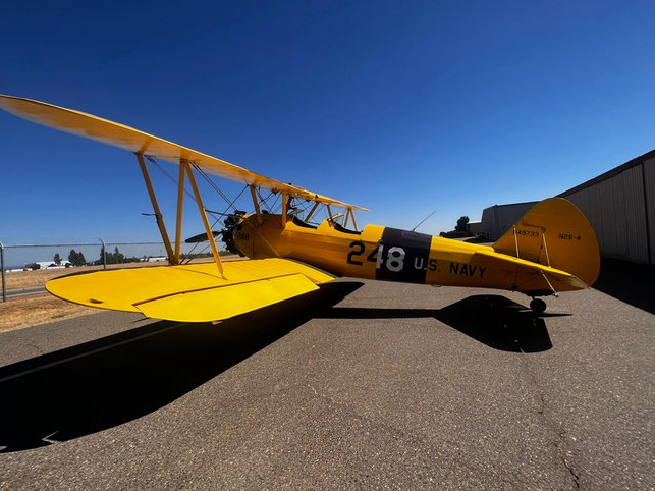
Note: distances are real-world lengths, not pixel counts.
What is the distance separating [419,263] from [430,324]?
128 centimetres

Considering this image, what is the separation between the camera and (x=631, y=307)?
17.8 feet

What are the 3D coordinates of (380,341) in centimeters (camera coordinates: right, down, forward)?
(82, 151, 416)

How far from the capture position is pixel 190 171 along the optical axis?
4.57 m

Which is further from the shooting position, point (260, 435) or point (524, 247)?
point (524, 247)

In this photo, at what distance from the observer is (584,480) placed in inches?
68.0

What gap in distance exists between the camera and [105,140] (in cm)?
404

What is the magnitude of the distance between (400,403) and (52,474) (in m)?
2.75

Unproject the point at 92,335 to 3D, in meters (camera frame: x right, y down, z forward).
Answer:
(-4.40, 1.69, 4.99)

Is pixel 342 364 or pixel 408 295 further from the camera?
pixel 408 295

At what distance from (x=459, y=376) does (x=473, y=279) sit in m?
2.63

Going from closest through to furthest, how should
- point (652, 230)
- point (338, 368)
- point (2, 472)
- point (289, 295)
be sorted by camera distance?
point (2, 472) < point (338, 368) < point (289, 295) < point (652, 230)

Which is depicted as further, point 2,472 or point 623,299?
point 623,299

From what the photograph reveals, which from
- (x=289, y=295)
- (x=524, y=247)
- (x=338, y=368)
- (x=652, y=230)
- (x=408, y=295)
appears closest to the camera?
(x=338, y=368)

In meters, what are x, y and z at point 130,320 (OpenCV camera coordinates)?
(-4.45, 1.71, 6.04)

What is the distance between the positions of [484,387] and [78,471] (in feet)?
11.7

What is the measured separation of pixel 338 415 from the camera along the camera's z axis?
2.44m

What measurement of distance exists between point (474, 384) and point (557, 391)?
30.1 inches

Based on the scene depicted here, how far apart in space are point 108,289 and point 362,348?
324cm

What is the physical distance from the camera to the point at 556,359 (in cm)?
339

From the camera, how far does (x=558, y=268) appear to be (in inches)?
192

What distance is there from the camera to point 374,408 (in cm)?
251

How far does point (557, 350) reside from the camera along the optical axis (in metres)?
3.62
